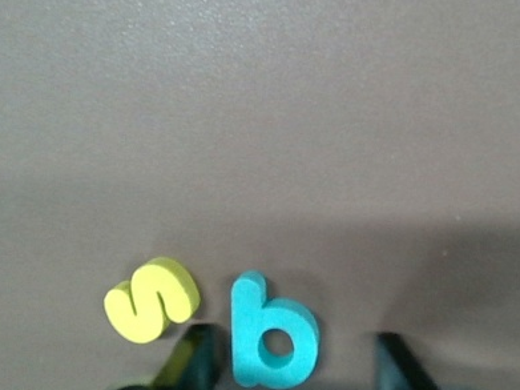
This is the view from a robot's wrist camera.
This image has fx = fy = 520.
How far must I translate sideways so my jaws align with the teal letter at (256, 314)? left: 11mm
